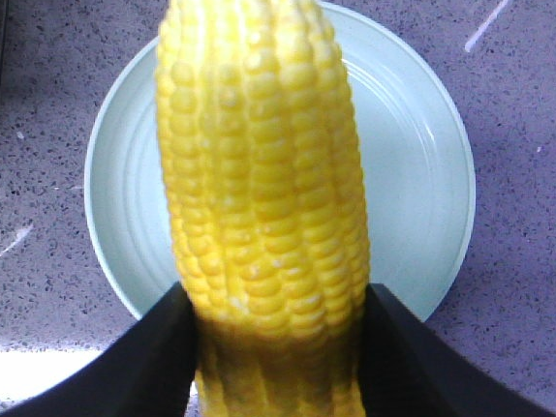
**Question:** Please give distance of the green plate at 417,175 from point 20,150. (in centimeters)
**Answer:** approx. 21 centimeters

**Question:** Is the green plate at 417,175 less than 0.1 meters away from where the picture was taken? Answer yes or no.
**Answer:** no

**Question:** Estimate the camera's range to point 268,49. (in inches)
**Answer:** approx. 3 inches

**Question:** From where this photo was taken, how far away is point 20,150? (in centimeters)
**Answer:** approx. 26 centimeters

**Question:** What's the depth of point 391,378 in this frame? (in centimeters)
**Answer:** approx. 9 centimeters

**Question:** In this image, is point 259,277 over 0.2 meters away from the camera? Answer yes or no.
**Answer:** no

